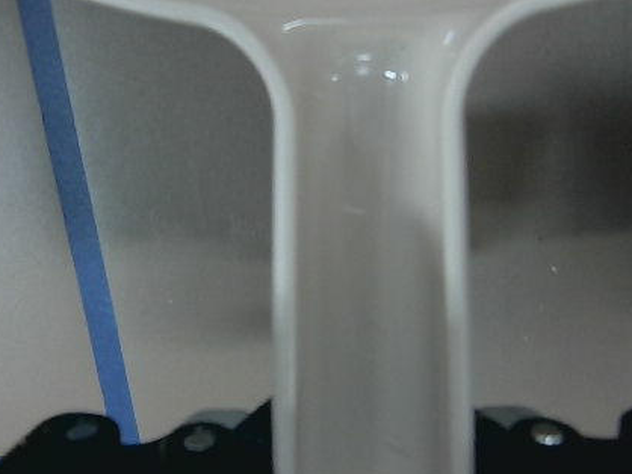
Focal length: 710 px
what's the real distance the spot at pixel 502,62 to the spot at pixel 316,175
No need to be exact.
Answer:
72 millimeters
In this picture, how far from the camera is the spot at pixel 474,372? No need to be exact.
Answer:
219 millimeters
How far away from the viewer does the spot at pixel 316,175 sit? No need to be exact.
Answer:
149 millimeters
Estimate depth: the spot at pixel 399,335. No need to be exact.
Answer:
145 millimeters
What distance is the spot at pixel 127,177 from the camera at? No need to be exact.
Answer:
207 millimeters
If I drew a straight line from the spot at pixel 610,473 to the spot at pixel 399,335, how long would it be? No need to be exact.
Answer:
48 millimeters
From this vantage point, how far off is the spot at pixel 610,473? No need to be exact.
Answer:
107 millimeters
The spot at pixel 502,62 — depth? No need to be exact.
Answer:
188 millimeters
